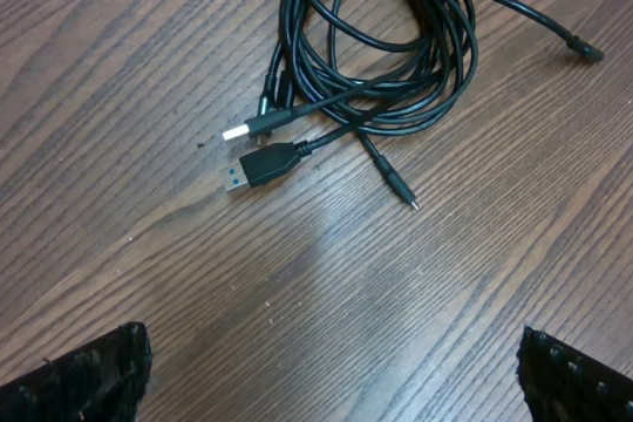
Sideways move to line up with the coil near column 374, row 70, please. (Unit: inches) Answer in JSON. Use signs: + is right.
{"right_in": 0.8}
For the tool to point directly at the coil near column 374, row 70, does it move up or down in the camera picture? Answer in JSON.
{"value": "up"}
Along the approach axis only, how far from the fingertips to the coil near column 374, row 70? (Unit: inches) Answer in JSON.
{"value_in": 7.3}
